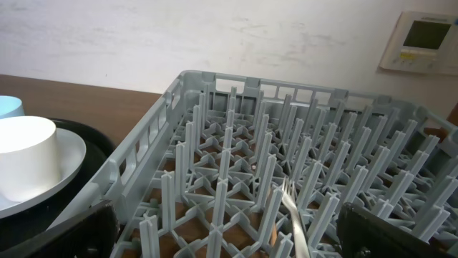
**is the plate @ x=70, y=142 left of the jaws
Format: JSON**
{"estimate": true}

**Estimate the distance from the fingertips to the fork. Give it in centimetres. Format: JSON**
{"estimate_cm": 23.4}

**What's the approach distance from the fingertips to the plate in centimetres? Format: JSON**
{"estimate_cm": 25.1}

